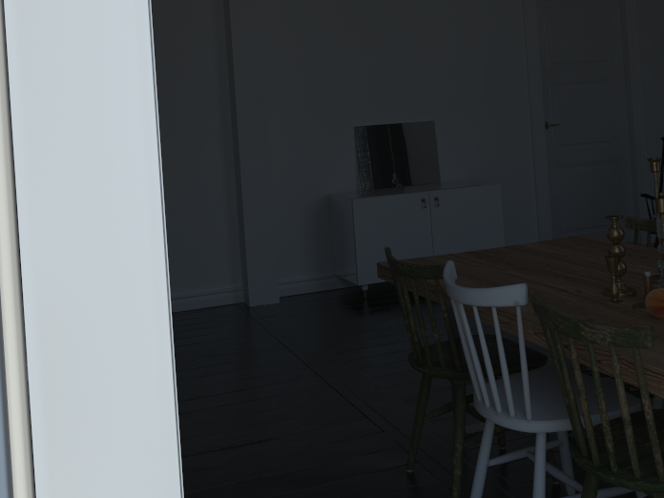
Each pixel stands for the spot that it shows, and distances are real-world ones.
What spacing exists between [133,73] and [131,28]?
0.05ft

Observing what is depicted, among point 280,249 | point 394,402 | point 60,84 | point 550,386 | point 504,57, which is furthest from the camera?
point 504,57

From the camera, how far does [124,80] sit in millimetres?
288

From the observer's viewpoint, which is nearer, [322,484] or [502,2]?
[322,484]

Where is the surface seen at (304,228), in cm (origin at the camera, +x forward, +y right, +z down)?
(649, -21, -16)

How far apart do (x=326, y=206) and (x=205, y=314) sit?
1221 mm

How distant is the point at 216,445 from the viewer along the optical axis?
3683 millimetres

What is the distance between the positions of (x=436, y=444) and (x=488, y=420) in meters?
0.96

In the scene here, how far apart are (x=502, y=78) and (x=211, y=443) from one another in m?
4.32

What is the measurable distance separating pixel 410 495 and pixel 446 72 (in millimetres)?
4315

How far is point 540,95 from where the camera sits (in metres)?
6.98

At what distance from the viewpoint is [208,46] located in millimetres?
6067

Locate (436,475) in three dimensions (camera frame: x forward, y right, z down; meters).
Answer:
(3.23, 0.38, 0.81)

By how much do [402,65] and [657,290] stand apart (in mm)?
4513

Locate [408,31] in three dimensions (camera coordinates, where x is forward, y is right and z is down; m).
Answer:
(6.56, 0.61, -1.73)

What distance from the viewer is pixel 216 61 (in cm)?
610

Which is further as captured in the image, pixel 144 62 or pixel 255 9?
pixel 255 9

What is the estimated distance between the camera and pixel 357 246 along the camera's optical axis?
6.04 meters

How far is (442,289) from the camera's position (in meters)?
2.95

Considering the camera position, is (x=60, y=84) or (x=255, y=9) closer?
(x=60, y=84)

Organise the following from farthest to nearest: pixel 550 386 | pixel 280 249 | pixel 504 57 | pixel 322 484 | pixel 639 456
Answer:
pixel 504 57, pixel 280 249, pixel 322 484, pixel 550 386, pixel 639 456

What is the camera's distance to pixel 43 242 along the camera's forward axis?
0.94 ft

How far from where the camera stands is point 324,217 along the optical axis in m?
6.53
